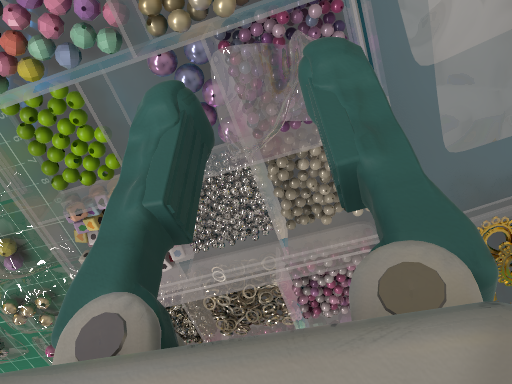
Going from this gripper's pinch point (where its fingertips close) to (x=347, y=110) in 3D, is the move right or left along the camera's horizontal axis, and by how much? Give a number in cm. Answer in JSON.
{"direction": "right", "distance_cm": 2.0}

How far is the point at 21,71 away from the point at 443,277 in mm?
144

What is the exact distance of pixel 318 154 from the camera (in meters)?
0.164

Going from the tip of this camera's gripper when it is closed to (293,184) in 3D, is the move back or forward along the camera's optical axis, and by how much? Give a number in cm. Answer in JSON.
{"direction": "forward", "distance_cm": 5.1}

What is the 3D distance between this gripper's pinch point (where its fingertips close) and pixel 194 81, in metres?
0.035

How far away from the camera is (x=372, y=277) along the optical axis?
6.8cm

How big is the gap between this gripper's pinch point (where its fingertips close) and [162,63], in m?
0.041

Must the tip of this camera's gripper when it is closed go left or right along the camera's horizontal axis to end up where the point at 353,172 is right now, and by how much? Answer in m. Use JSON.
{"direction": "right", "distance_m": 0.020}

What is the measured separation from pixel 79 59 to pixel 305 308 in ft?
0.456

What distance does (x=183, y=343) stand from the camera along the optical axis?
3.39 inches

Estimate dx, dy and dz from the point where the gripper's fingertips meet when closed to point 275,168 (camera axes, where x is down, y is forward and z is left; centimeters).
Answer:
(1.7, 4.6, -0.8)

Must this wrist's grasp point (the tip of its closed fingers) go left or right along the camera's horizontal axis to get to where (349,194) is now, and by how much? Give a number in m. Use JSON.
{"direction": "right", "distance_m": 0.020}

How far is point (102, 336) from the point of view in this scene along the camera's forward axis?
0.244 ft

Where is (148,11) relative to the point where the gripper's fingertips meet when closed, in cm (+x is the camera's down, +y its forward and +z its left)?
(-2.9, 1.5, 3.2)

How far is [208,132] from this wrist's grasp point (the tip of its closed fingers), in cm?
1.5

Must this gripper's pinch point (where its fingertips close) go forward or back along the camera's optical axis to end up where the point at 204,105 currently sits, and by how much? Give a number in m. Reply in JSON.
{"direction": "forward", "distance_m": 0.035}

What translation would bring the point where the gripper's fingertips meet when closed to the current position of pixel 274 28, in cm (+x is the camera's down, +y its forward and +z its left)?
(-2.5, 1.7, -0.6)

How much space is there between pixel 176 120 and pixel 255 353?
0.232ft

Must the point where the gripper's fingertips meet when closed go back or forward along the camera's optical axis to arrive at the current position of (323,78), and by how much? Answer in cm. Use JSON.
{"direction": "back", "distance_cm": 2.0}

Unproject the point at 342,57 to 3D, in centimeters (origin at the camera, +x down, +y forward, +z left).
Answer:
(-3.0, 10.2, -2.0)
